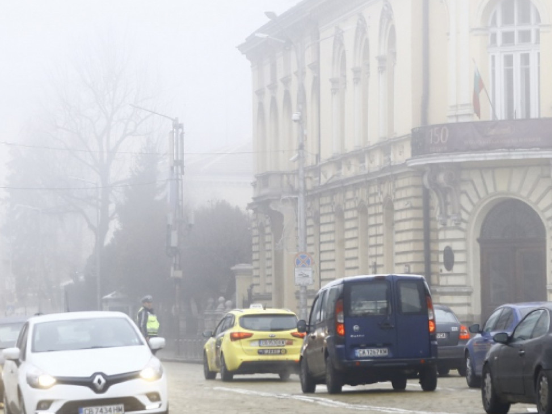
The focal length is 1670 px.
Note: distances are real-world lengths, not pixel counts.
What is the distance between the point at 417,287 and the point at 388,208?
2484 cm

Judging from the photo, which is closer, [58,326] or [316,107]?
[58,326]

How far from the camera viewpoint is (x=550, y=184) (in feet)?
146

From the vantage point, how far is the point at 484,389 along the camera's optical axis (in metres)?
21.1

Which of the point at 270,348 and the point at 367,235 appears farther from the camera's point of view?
the point at 367,235

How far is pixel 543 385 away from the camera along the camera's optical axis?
19.2 m

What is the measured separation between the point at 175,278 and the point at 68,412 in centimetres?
4614

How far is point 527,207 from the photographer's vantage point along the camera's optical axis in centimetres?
4561

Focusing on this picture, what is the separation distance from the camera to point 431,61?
49.0 metres

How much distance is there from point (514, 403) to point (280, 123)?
4484cm

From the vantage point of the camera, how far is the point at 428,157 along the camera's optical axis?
46238 mm

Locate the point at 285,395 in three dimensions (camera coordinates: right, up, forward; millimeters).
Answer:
(152, -2989, 26617)

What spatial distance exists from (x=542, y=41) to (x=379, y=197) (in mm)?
8804

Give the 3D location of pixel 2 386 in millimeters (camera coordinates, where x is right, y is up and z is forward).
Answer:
(-4120, -2708, 25076)

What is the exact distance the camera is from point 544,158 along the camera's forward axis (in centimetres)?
4425

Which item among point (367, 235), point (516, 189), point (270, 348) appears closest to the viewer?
point (270, 348)

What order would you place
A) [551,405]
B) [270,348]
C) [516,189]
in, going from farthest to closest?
[516,189], [270,348], [551,405]

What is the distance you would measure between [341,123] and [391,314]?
30.9 meters

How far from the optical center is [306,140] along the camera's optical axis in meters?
62.1

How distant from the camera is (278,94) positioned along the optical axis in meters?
65.8

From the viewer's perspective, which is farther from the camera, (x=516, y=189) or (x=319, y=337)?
(x=516, y=189)

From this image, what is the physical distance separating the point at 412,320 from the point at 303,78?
35436 mm

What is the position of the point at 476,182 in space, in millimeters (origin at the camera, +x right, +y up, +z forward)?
(5494, 677, 45952)
